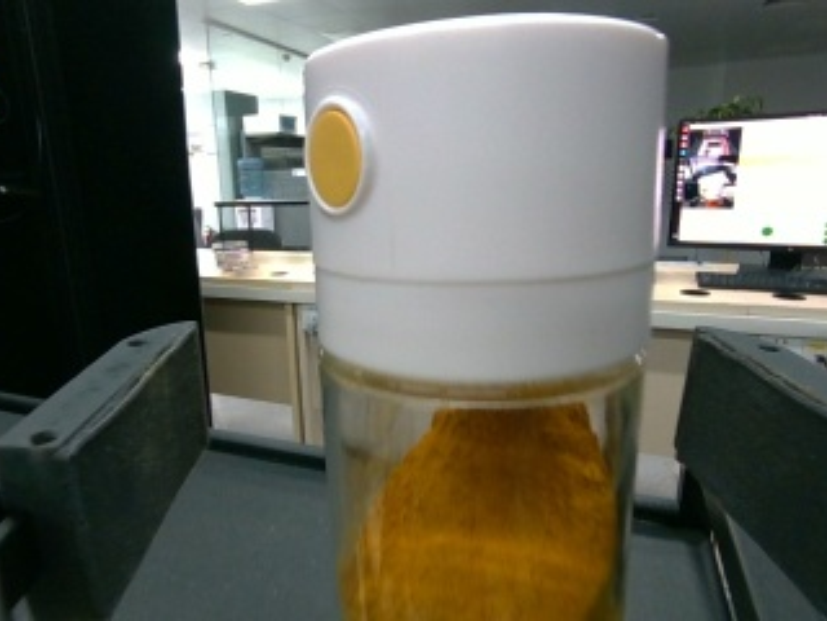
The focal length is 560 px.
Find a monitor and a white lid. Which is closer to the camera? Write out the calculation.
Monitor: pixel (797, 182), depth ≈ 141.5 cm
White lid: pixel (484, 148), depth ≈ 7.6 cm
Compare the depths: 7.6 < 141.5
Answer: white lid
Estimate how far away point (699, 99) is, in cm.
467.8
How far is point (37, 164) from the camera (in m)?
1.29
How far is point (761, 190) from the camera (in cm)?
146.4
